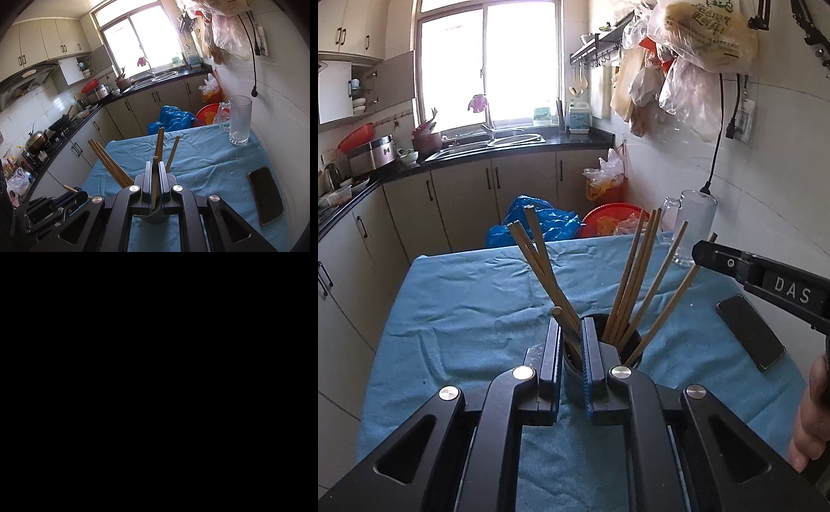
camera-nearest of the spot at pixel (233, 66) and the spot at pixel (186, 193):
spot at pixel (186, 193)
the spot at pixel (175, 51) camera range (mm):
1483
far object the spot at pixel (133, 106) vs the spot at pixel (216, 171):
spot at pixel (133, 106)
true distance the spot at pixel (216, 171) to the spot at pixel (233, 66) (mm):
680
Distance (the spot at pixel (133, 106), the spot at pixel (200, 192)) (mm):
1370
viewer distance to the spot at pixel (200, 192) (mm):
270
